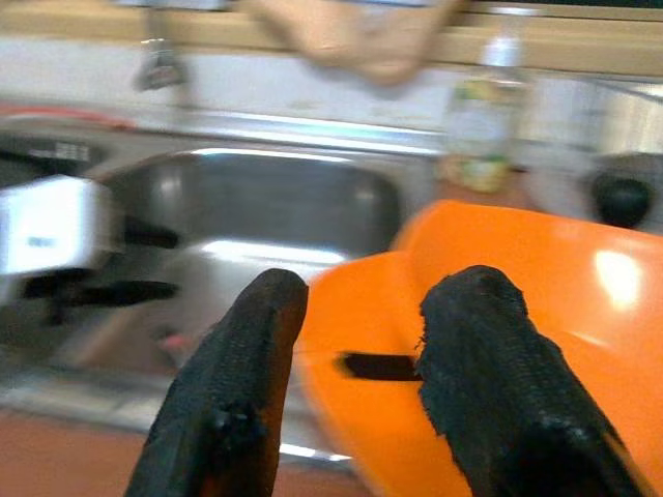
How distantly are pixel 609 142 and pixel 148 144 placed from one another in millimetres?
555

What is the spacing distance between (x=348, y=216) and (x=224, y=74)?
0.894 feet

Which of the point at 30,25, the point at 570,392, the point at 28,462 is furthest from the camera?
the point at 30,25

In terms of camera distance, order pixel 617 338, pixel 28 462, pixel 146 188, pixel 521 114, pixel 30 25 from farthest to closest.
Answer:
pixel 30 25, pixel 146 188, pixel 521 114, pixel 617 338, pixel 28 462

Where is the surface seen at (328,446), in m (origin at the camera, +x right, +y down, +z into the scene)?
(0.000, 0.089, 0.184)

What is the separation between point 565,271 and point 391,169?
0.919 feet

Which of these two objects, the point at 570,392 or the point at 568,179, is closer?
the point at 570,392

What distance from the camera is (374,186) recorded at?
1.651 feet

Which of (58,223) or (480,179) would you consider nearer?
(58,223)

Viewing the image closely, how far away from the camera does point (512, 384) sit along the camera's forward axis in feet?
0.208

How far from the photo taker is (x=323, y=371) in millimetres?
201

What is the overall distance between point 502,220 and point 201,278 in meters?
0.400

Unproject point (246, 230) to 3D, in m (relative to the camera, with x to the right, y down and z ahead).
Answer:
(-0.117, -0.020, 0.584)

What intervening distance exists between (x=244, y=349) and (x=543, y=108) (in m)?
0.576

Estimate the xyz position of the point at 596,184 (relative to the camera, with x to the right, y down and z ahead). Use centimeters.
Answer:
(23.5, -5.3, 36.5)

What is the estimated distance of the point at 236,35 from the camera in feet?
1.865

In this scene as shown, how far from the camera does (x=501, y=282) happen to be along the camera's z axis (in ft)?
0.294

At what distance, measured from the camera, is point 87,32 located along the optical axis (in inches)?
23.62

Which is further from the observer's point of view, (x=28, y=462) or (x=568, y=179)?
(x=568, y=179)

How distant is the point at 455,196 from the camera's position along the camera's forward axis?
0.457m

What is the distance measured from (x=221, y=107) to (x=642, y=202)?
524mm

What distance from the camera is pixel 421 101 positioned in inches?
22.01

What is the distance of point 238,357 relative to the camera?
0.066 metres
